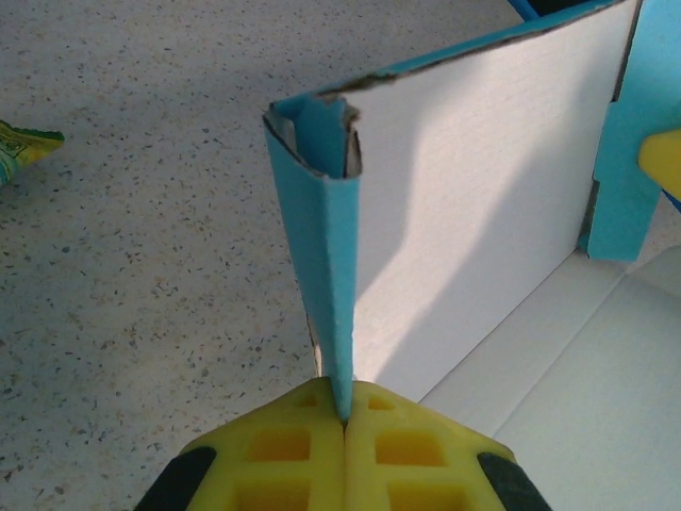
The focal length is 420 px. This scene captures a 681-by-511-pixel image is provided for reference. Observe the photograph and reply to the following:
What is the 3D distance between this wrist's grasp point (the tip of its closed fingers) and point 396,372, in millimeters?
52

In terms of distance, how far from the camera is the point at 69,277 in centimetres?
19.4

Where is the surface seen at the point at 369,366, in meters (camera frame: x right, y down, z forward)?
(0.009, 0.034, 0.128)

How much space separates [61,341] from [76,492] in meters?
0.062

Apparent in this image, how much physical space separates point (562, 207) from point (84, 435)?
0.769 feet

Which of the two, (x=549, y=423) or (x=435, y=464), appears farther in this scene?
(x=549, y=423)

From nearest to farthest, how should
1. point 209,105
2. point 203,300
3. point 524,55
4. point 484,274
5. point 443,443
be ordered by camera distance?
point 443,443, point 524,55, point 484,274, point 203,300, point 209,105

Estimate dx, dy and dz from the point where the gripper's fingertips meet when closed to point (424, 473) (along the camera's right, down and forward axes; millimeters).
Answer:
(10, -4, -35)

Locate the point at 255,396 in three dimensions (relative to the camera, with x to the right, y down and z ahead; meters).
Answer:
(-0.042, 0.071, 0.206)

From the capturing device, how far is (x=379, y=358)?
0.130 meters

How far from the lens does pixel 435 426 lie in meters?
0.070

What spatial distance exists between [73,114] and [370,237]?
0.214 meters

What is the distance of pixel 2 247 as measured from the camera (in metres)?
0.188

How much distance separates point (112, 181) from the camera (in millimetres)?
223

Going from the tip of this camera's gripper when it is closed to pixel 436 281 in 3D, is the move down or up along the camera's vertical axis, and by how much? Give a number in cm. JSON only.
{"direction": "up", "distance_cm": 2.5}

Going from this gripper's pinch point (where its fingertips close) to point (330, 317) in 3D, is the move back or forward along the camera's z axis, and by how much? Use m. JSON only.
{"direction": "back", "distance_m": 0.026}

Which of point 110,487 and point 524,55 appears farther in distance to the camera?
point 110,487

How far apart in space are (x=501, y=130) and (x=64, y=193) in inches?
8.18

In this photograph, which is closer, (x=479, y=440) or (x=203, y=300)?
(x=479, y=440)

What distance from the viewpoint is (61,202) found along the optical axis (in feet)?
0.679

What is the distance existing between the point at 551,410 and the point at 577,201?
4.00 inches

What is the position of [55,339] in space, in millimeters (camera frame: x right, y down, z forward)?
(-126, 37, 181)

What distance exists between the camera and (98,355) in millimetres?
186

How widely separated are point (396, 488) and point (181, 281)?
18.3 cm

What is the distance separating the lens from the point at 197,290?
21.7 cm

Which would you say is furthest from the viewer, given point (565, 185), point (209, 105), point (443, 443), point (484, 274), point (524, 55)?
point (209, 105)

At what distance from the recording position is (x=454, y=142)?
0.380ft
